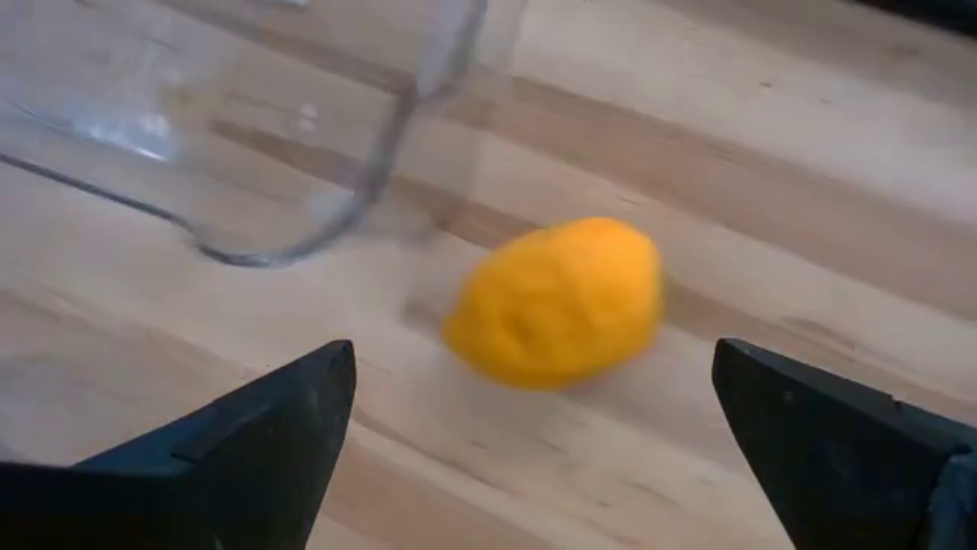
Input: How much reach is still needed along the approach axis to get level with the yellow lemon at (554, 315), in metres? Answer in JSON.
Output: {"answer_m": 0.045}
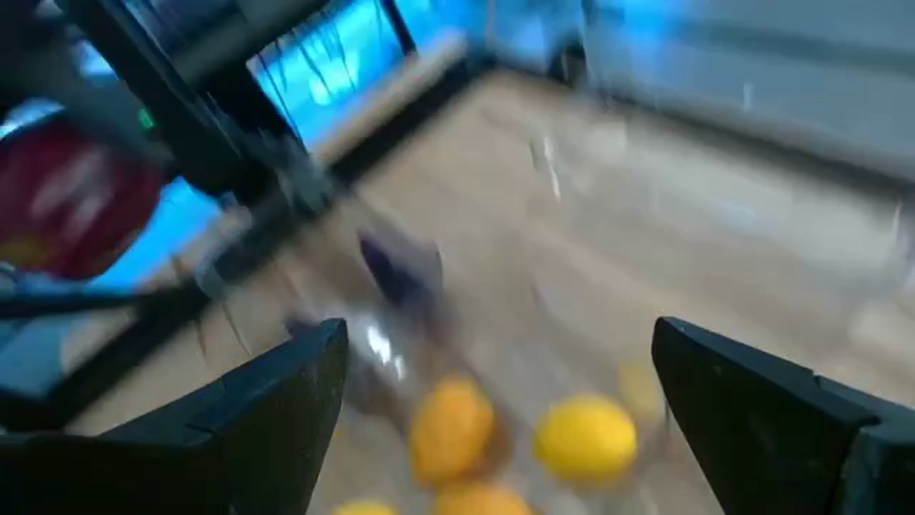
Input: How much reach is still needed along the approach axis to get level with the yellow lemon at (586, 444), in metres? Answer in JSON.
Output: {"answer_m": 0.138}
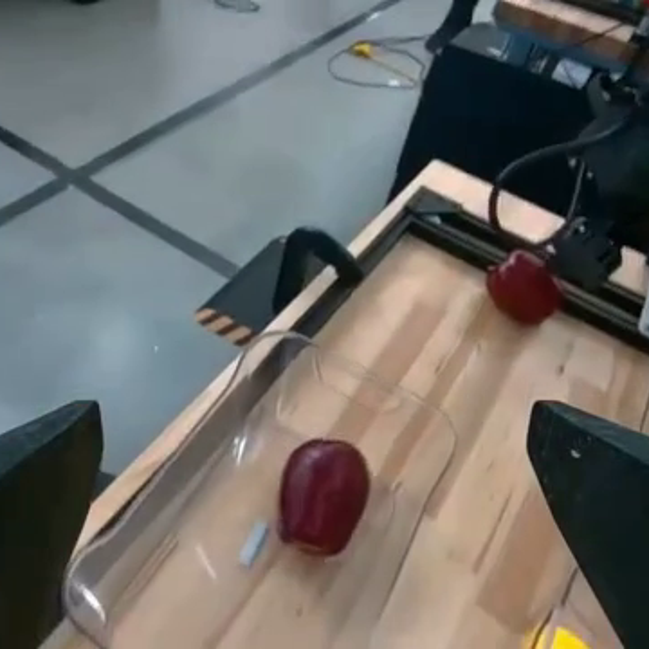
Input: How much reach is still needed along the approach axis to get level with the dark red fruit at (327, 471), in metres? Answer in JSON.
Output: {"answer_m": 0.270}
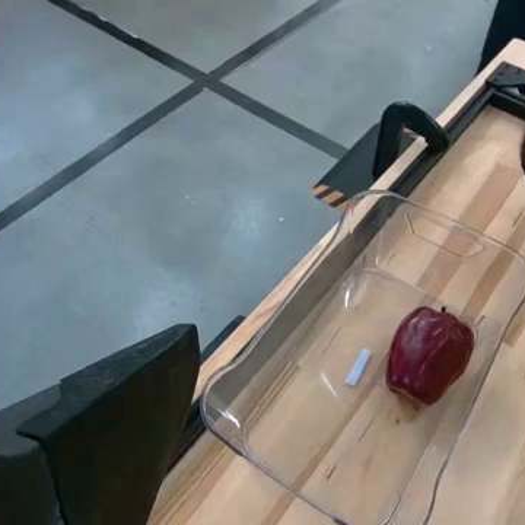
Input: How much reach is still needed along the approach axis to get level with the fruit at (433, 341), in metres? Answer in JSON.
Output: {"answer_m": 0.230}
